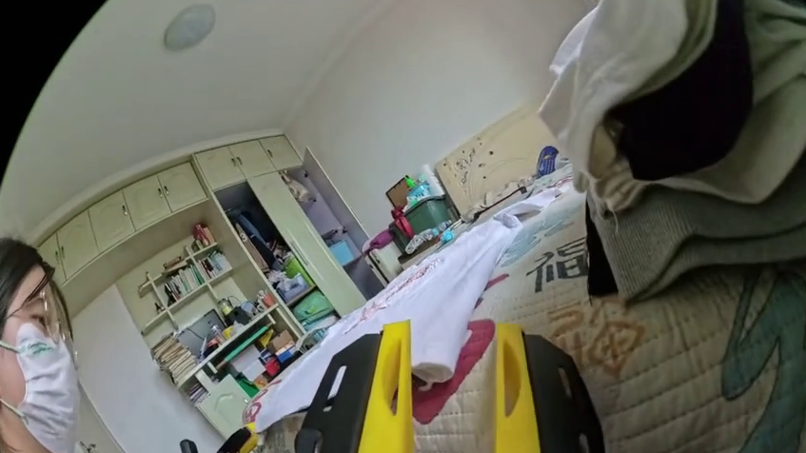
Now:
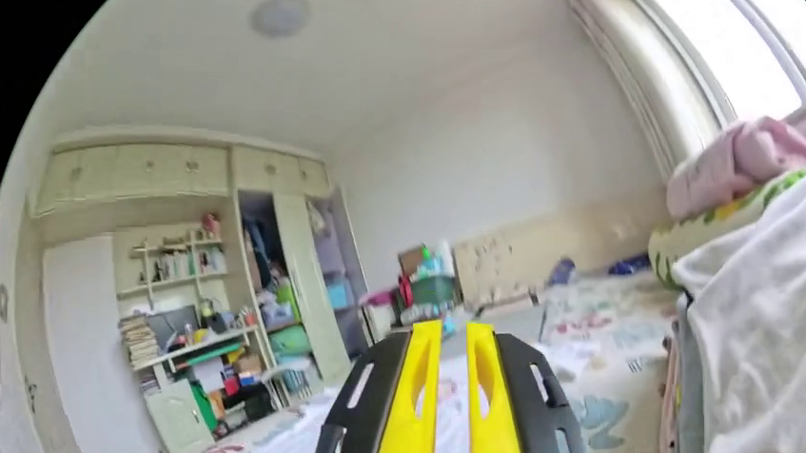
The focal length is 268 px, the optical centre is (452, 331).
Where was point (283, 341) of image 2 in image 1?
[305, 309]
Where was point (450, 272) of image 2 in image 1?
[439, 192]
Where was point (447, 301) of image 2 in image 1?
[444, 220]
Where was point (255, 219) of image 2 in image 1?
[240, 211]
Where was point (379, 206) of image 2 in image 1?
[352, 156]
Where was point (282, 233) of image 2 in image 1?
[270, 213]
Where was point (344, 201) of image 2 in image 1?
[316, 162]
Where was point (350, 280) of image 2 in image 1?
[349, 233]
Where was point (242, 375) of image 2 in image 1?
[278, 353]
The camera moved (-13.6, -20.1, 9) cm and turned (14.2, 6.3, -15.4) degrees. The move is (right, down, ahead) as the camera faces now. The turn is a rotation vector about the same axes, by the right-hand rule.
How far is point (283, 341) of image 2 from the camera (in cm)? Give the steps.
Match in image 1: (305, 309)
Lens distortion: too large to triangulate
Estimated depth ≈ 295.3 cm
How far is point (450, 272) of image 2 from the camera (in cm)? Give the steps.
Match in image 1: (439, 192)
Lens distortion: too large to triangulate
Estimated depth ≈ 319.3 cm
